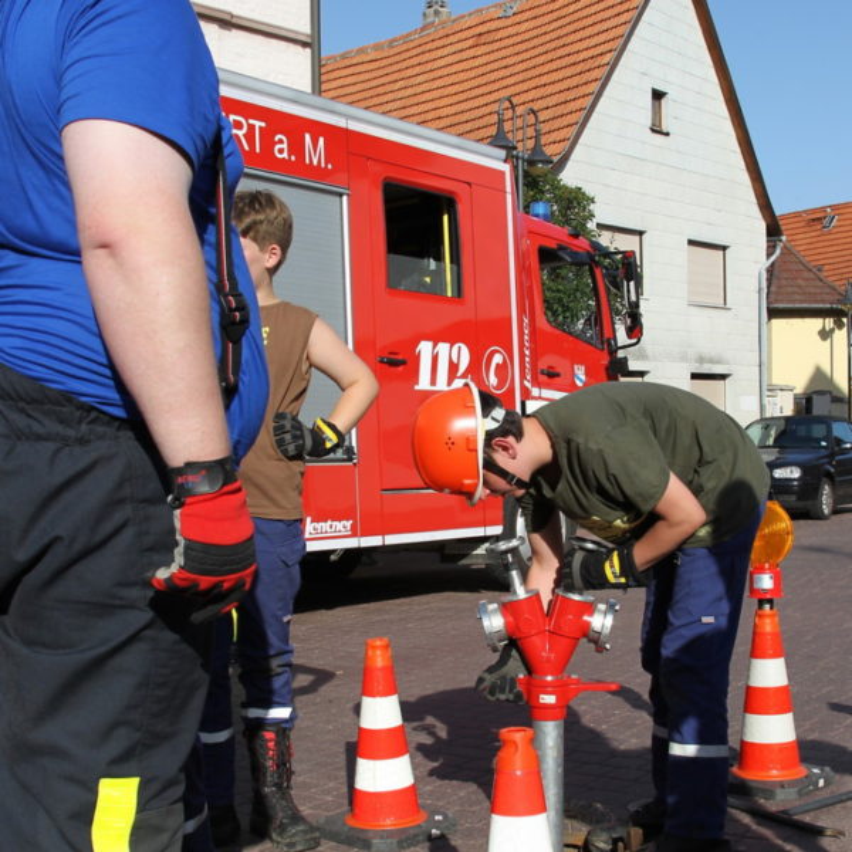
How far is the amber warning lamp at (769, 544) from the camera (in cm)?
459.8
